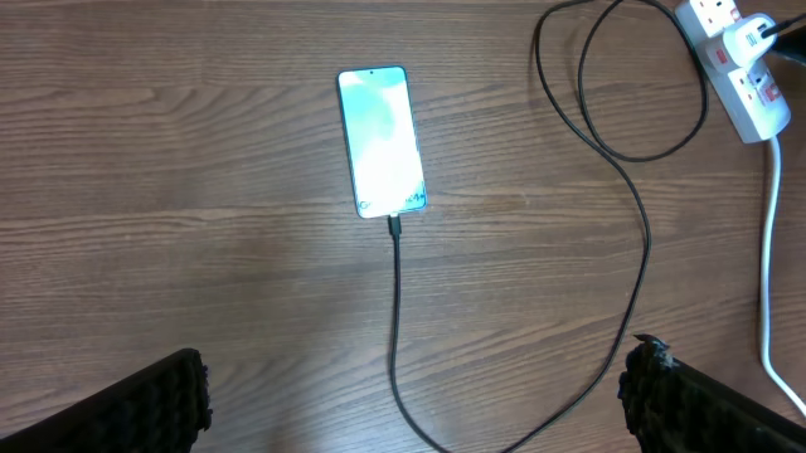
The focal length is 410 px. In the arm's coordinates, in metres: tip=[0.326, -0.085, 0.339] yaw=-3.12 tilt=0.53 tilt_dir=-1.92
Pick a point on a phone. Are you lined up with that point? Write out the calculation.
Phone: at (373, 88)
Going straight down, the gripper lands at: (333, 267)
Gap right in the image: about 0.038 m
Gap up in the image: about 0.192 m
Image right, in the arm's axes = (cos(yaw), sin(yaw)) = (cos(-3.12), sin(-3.12)) = (-1.000, -0.022)
Image up, in the arm's axes = (-sin(yaw), cos(yaw)) = (0.022, -1.000)
Move = gap right * image right + gap up * image up = 0.038 * (-1.000, -0.022) + 0.192 * (0.022, -1.000) = (-0.034, -0.193) m
Target = tip + move = (0.326, -0.085) + (-0.034, -0.193) = (0.292, -0.278) m
Distance to move = sqrt((-0.034)^2 + (-0.193)^2) = 0.196 m
Lined up (within 0.02 m)? 0.196 >= 0.02, so no
